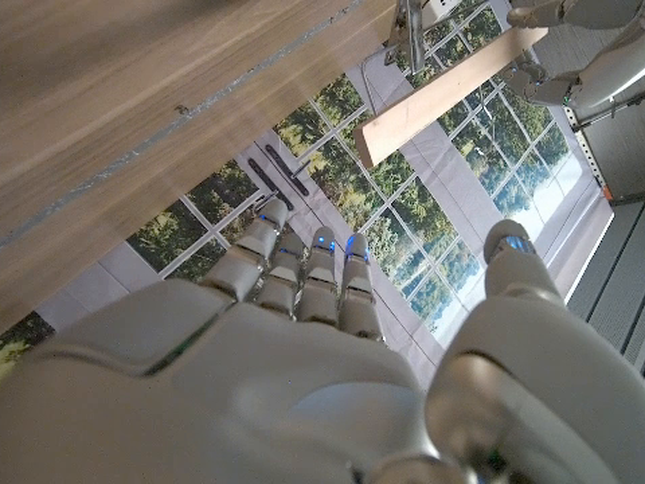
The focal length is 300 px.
excess range of pixel (594,235) relative to pixel (305,219) (cm)	27
pixel (509,108) depth value (cm)	87
more distant of pixel (567,242) / pixel (140,260)	pixel (567,242)
